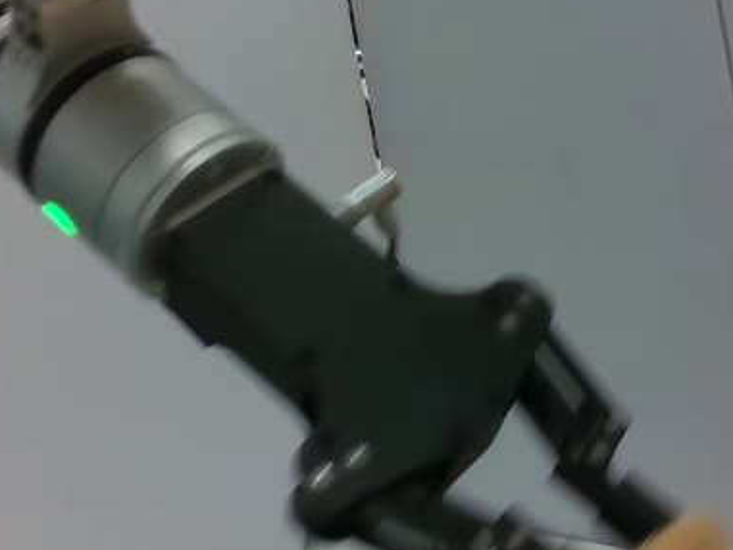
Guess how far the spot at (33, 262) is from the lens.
About 90.3 cm from the camera.

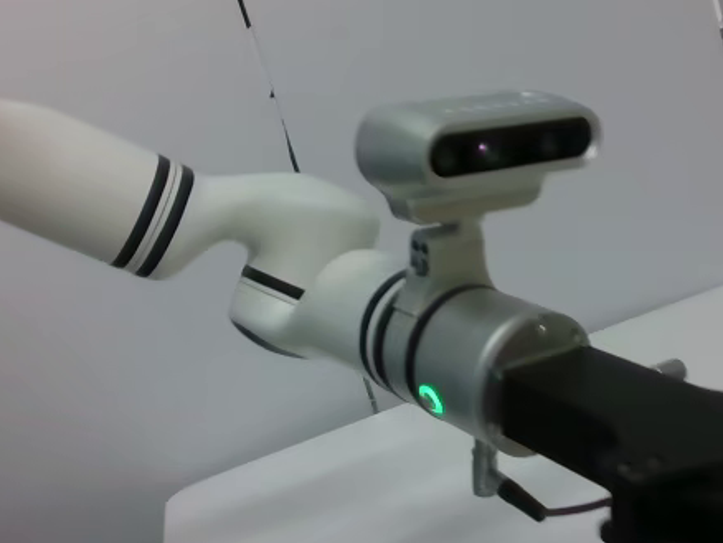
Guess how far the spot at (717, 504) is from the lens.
About 28.8 cm from the camera.

